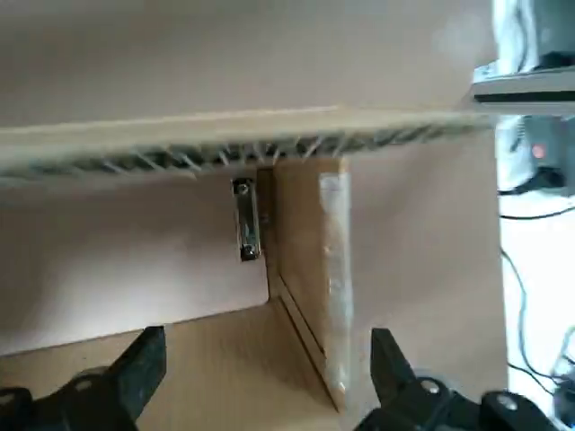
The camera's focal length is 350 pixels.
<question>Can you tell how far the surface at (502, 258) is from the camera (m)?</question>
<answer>0.541 m</answer>
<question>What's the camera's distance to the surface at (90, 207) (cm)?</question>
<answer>36.3 cm</answer>
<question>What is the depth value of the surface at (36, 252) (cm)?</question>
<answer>36.2 cm</answer>
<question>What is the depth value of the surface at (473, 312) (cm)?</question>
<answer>55.9 cm</answer>
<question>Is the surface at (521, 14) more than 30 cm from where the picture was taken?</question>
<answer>yep</answer>
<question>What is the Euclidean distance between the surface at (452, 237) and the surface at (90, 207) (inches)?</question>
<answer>18.4 in</answer>
